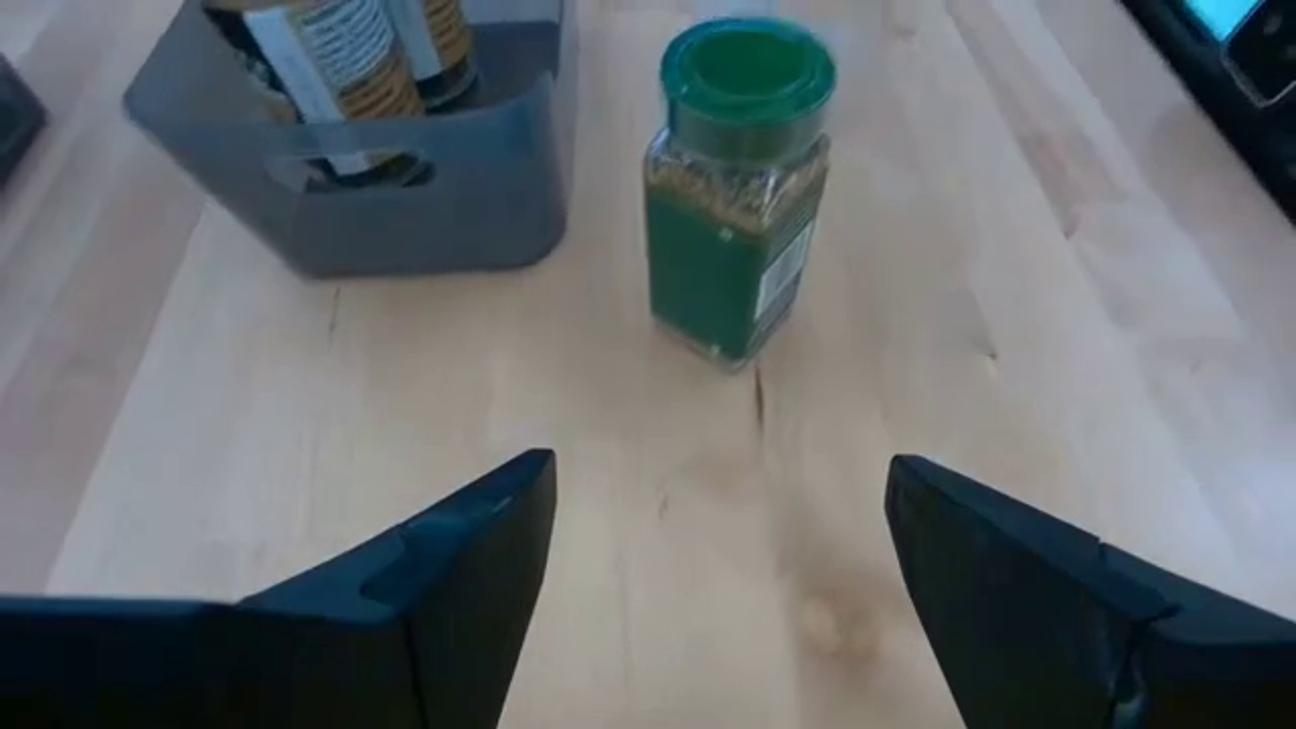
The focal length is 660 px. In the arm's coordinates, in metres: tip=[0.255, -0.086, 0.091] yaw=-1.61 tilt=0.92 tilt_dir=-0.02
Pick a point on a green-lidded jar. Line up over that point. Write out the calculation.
Green-lidded jar: pixel (736, 160)
Going straight down, the gripper lands at: (698, 623)
Offset right in the image: about 0.011 m
Offset up in the image: about 0.087 m
Image right, in the arm's axes = (cos(yaw), sin(yaw)) = (cos(-1.61), sin(-1.61)) = (-0.039, -0.999)
Image up, in the arm's axes = (-sin(yaw), cos(yaw)) = (0.999, -0.039)
Move = offset right * image right + offset up * image up = 0.011 * (-0.039, -0.999) + 0.087 * (0.999, -0.039) = (0.086, -0.014) m
Target = tip + move = (0.255, -0.086) + (0.086, -0.014) = (0.341, -0.100) m
Length of the move = sqrt(0.086^2 + (-0.014)^2) = 0.087 m
Already lined up (within 0.02 m)? 0.087 >= 0.02, so no
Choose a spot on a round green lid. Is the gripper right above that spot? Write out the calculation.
Round green lid: pixel (750, 71)
Going straight down, the gripper lands at: (698, 623)
Offset right in the image: about 0.015 m
Offset up in the image: about 0.109 m
Image right, in the arm's axes = (cos(yaw), sin(yaw)) = (cos(-1.61), sin(-1.61)) = (-0.039, -0.999)
Image up, in the arm's axes = (-sin(yaw), cos(yaw)) = (0.999, -0.039)
Move = offset right * image right + offset up * image up = 0.015 * (-0.039, -0.999) + 0.109 * (0.999, -0.039) = (0.108, -0.019) m
Target = tip + move = (0.255, -0.086) + (0.108, -0.019) = (0.363, -0.105) m
Length of the move = sqrt(0.108^2 + (-0.019)^2) = 0.110 m
Lined up (within 0.02 m)? 0.110 >= 0.02, so no
